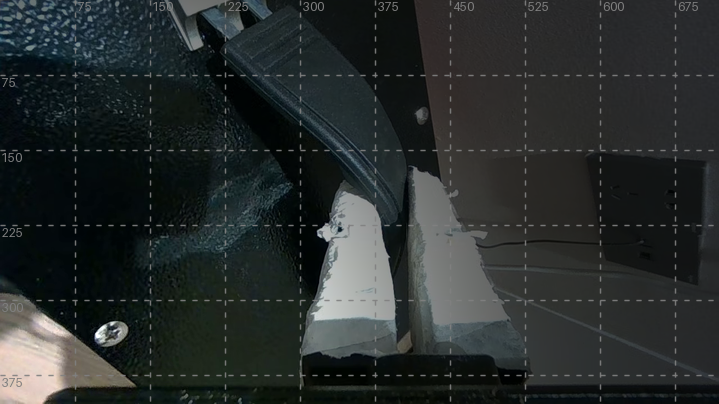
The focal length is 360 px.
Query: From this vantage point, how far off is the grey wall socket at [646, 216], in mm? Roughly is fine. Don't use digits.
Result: Three hundred ninety-one millimetres.
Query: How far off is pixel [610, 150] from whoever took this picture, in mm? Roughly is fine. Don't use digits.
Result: Three hundred sixty-seven millimetres.
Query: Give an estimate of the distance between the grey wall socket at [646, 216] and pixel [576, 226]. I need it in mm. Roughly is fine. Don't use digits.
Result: Eighty-nine millimetres.
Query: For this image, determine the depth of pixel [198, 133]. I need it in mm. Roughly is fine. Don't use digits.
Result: One hundred nineteen millimetres.
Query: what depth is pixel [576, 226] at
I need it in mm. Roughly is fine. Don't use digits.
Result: Four hundred seventy-three millimetres.
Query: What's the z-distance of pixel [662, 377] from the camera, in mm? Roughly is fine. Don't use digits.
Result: Five hundred fifty-eight millimetres.
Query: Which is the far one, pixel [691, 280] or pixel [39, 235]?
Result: Pixel [691, 280].
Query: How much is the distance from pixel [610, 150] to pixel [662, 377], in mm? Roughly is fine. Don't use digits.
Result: Four hundred thirty-six millimetres.
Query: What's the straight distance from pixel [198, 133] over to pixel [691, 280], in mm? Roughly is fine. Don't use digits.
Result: Five hundred forty-one millimetres.
